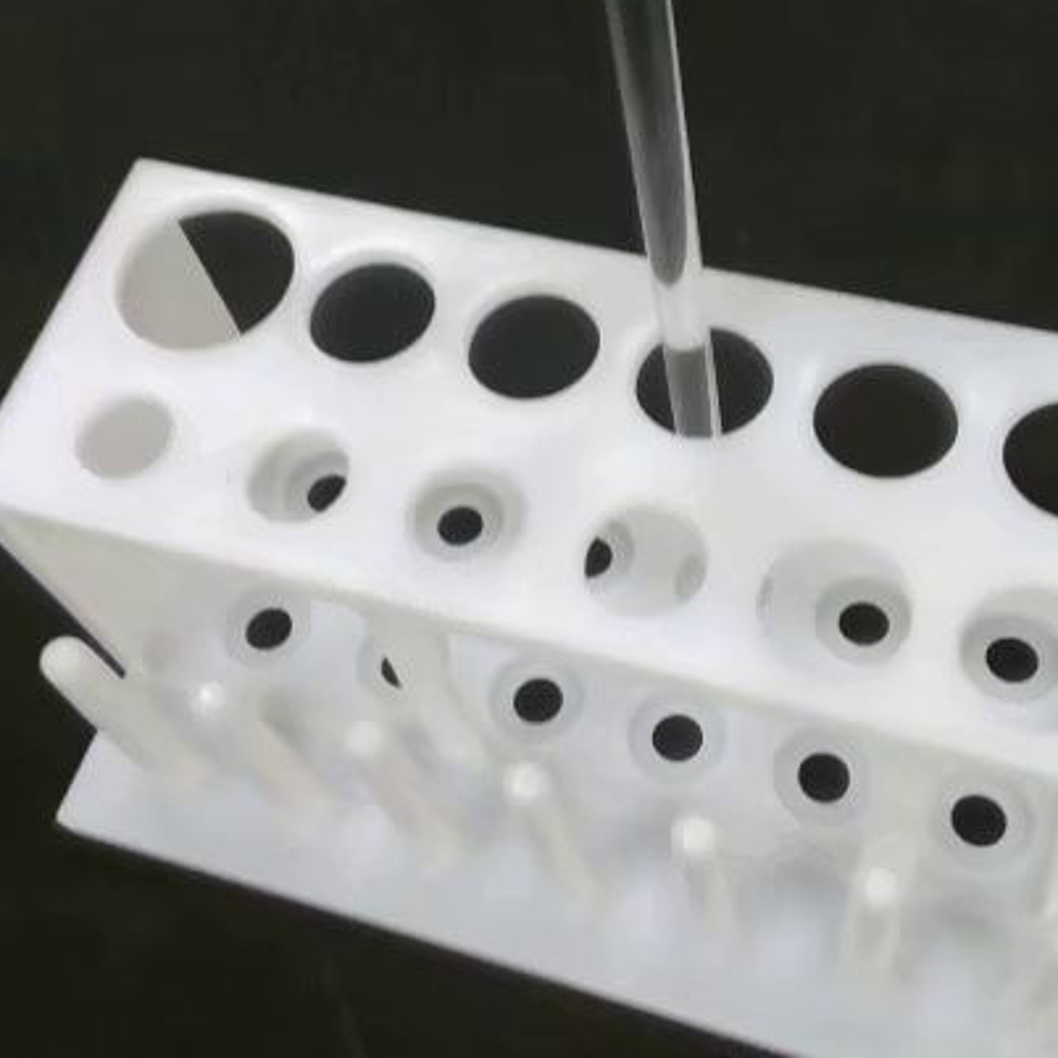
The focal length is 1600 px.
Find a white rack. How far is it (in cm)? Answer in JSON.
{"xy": [777, 661], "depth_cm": 22.5}
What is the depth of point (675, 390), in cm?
26.0
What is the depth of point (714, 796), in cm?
30.1
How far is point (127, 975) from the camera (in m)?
0.303
